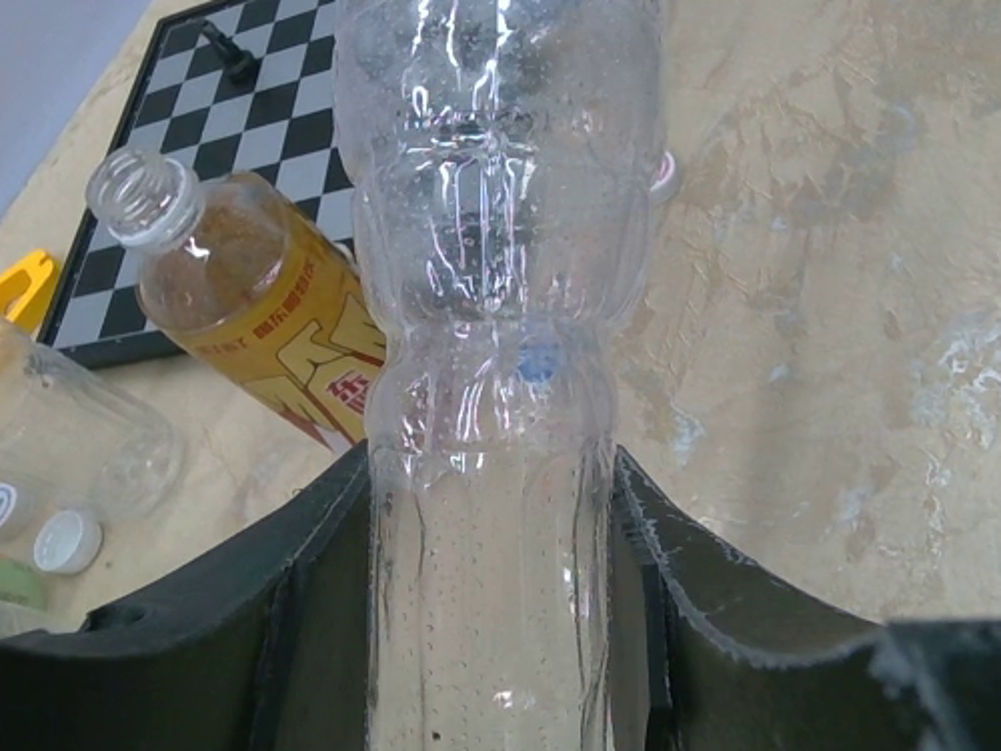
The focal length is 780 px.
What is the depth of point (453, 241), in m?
0.10
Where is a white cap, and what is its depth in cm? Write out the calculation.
Location: (67, 545)
Endpoints: (35, 541), (101, 541)
Size in the image = 101 − 35 = 66 px
True size ≈ 3.5 cm
Distance from the camera = focal length × true size / size in the image = 780 × 3.5 / 66 = 41.4 cm
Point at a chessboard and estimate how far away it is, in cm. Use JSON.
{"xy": [267, 125], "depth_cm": 49.8}
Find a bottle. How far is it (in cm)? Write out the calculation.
Location: (245, 285)
Endpoints: (189, 351), (301, 217)
Size in the image = √((301 − 189)² + (351 − 217)²) = 175 px
True size ≈ 5.9 cm
Distance from the camera = focal length × true size / size in the image = 780 × 5.9 / 175 = 26.3 cm
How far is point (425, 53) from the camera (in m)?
0.11
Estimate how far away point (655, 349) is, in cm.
35.2
